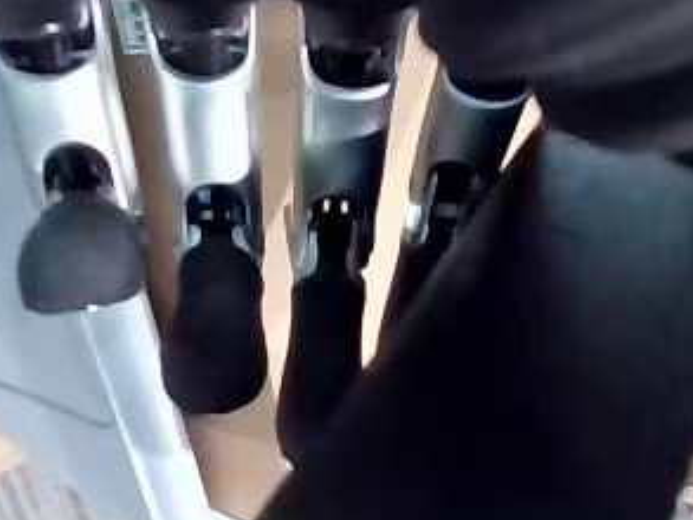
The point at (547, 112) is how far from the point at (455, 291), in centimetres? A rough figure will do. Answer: roughly 2 cm
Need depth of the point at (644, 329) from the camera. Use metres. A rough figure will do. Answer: Roughly 0.08 m from the viewpoint.
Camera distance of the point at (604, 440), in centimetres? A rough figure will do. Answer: Roughly 7 cm.
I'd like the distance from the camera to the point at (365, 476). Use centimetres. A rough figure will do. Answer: I'd estimate 7 cm.
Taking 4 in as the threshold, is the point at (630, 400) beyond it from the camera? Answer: no
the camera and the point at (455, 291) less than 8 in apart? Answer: yes
